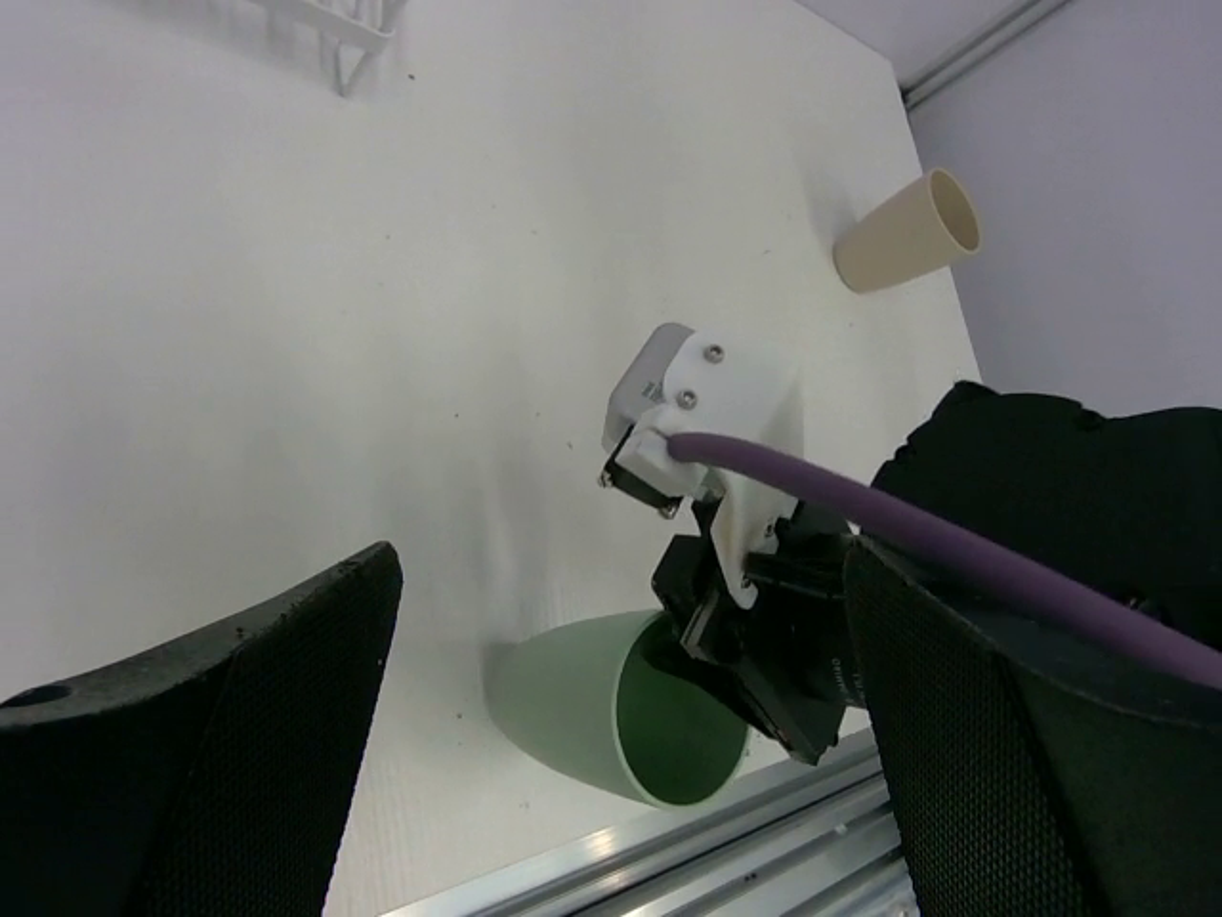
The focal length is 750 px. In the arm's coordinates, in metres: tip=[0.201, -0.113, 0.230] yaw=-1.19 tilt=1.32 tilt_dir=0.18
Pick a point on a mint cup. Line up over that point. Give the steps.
Mint cup: pixel (579, 698)
Spot straight below the gripper: (294, 660)
Gap right in the image: about 0.083 m
Gap up in the image: about -0.017 m
Image right, in the arm's axes = (cos(yaw), sin(yaw)) = (cos(-1.19), sin(-1.19)) = (0.372, -0.928)
Image up, in the arm's axes = (-sin(yaw), cos(yaw)) = (0.928, 0.372)
Move = gap right * image right + gap up * image up = 0.083 * (0.372, -0.928) + (-0.017) * (0.928, 0.372) = (0.015, -0.083) m
Target = tip + move = (0.201, -0.113) + (0.015, -0.083) = (0.216, -0.196) m
Distance to move = sqrt(0.015^2 + (-0.083)^2) = 0.084 m
Lined up before the move (within 0.02 m)? 0.084 >= 0.02, so no
